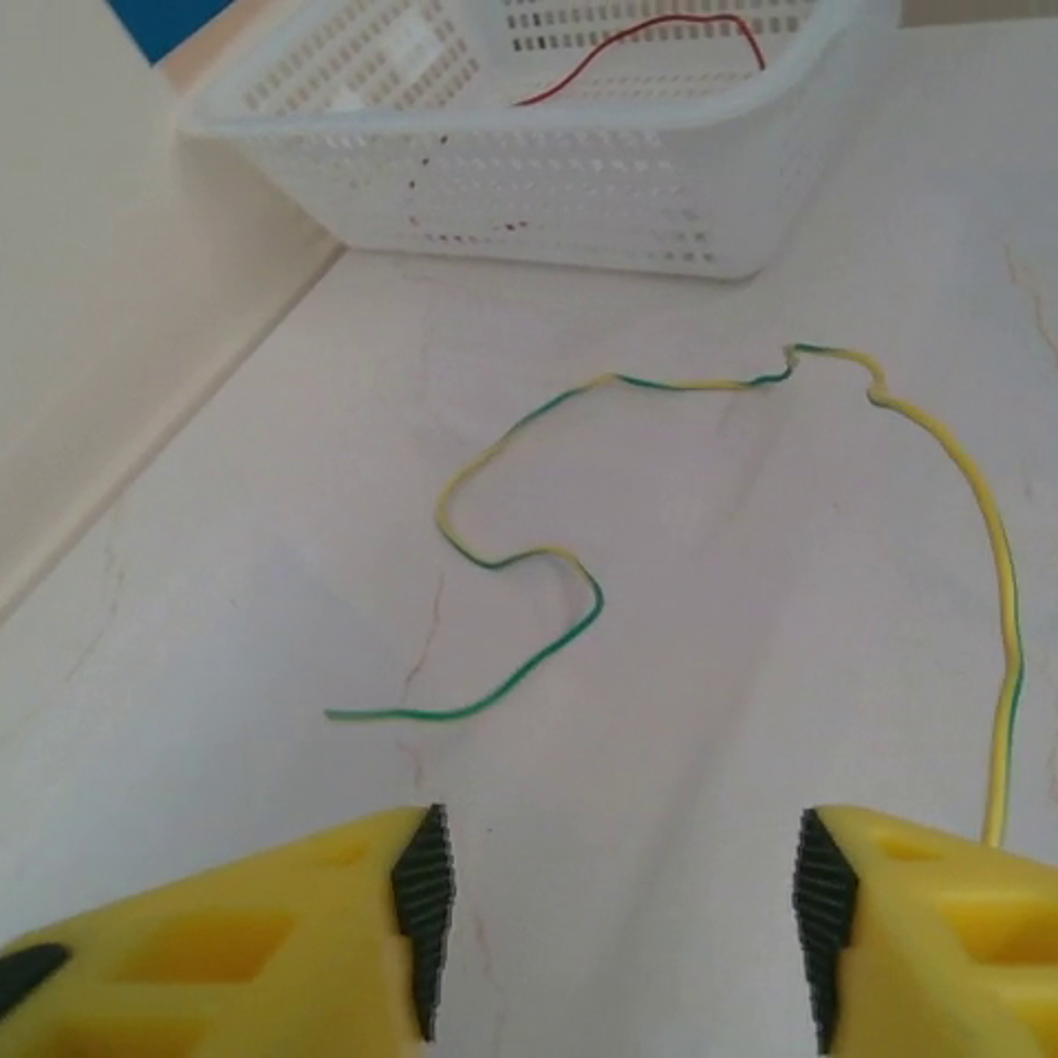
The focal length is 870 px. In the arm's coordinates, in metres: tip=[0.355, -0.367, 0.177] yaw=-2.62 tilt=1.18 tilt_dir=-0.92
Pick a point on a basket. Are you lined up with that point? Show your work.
Basket: at (677, 159)
Where the gripper would land if lowered vertically: below the picture
Gap right in the picture ≈ 0.005 m
Gap up in the picture ≈ 0.277 m
Picture right, in the arm's axes = (cos(yaw), sin(yaw)) = (cos(-2.62), sin(-2.62)) = (-0.867, -0.498)
Picture up, in the arm's axes = (-sin(yaw), cos(yaw)) = (0.498, -0.867)
Move = gap right × picture right + gap up × picture up = 0.005 × (-0.867, -0.498) + 0.277 × (0.498, -0.867) = (0.134, -0.243) m
Goal = tip + move = (0.355, -0.367) + (0.134, -0.243) = (0.489, -0.610) m
Distance to move = √(0.134² + (-0.243)²) = 0.277 m
Lined up (within 0.02 m)? 0.277 ≥ 0.02, so no
